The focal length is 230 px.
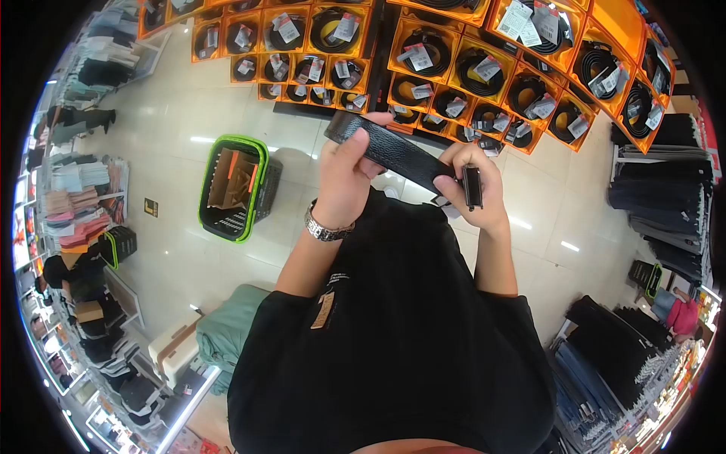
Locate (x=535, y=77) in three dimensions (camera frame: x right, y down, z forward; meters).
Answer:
(0.425, -0.412, 0.384)

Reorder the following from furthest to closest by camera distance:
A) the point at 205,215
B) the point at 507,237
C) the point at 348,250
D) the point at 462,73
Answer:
the point at 205,215
the point at 462,73
the point at 348,250
the point at 507,237

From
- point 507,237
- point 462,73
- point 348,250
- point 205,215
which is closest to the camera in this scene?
point 507,237

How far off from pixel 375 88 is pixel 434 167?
0.96 metres

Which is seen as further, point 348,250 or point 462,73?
point 462,73

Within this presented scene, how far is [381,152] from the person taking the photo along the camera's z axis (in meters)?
0.22

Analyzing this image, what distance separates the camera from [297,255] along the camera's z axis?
32.4 cm

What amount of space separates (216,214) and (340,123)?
1263 mm

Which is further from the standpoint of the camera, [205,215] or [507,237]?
[205,215]

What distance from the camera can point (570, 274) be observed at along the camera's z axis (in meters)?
1.46

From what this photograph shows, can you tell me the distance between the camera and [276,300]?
33.9 centimetres

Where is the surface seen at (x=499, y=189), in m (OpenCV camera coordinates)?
(0.145, -0.053, 0.232)

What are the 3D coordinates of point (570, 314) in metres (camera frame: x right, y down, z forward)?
(1.930, 0.755, 1.555)

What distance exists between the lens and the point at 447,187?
0.770 ft

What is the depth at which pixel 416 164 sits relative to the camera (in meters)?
0.23

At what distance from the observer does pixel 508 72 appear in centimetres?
39.6

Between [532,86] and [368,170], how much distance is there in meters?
0.57

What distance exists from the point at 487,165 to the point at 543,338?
7.962 feet

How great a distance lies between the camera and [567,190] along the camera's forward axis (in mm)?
1263

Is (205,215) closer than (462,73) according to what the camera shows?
No

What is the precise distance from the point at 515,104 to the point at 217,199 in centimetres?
127.4

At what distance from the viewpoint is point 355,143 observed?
199 millimetres

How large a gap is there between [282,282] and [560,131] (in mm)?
782
